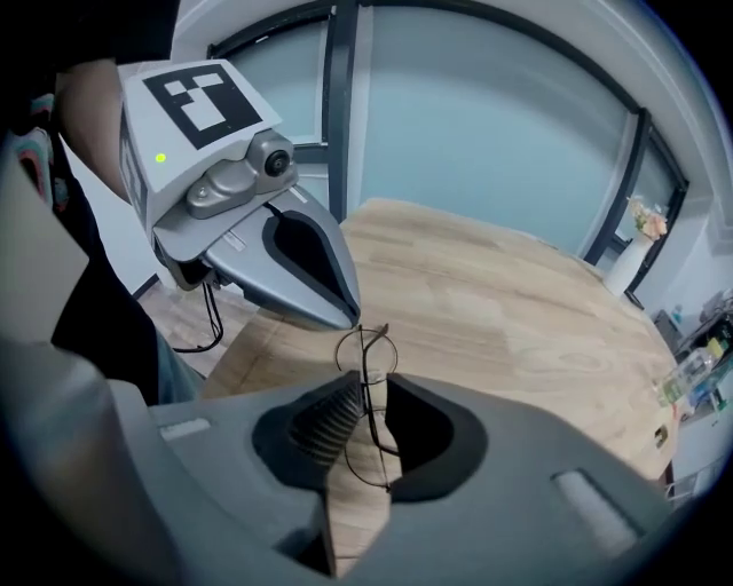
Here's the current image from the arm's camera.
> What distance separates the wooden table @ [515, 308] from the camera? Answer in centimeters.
21.2 cm
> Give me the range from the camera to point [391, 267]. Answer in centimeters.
26.5 cm
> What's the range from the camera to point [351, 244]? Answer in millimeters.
314 mm
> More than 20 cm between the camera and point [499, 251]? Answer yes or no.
Yes
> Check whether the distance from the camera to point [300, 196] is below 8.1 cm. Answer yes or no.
No
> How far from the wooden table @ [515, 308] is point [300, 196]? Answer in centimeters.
31.0 cm
